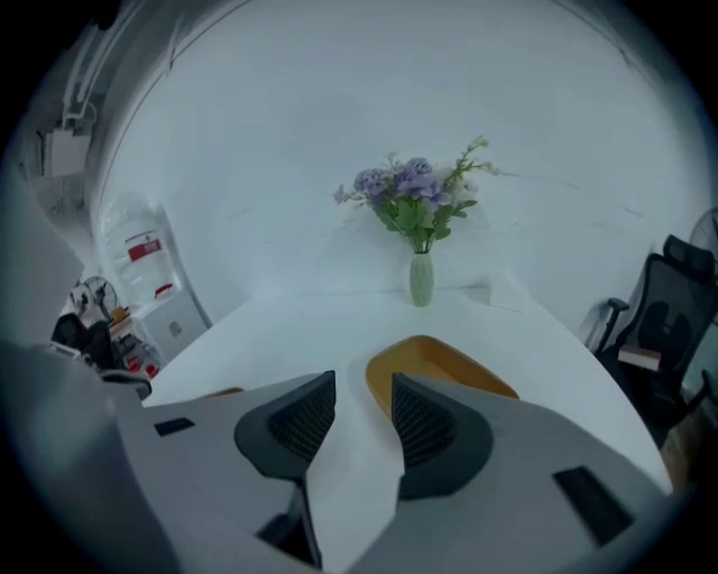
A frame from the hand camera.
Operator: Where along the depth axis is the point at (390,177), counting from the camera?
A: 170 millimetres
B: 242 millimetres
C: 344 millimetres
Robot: B
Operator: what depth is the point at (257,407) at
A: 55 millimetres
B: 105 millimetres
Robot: A
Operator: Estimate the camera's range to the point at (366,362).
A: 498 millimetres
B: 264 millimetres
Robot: B
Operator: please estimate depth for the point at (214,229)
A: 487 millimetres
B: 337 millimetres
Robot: A
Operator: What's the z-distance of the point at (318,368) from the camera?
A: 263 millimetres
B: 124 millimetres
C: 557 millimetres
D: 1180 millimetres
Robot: A
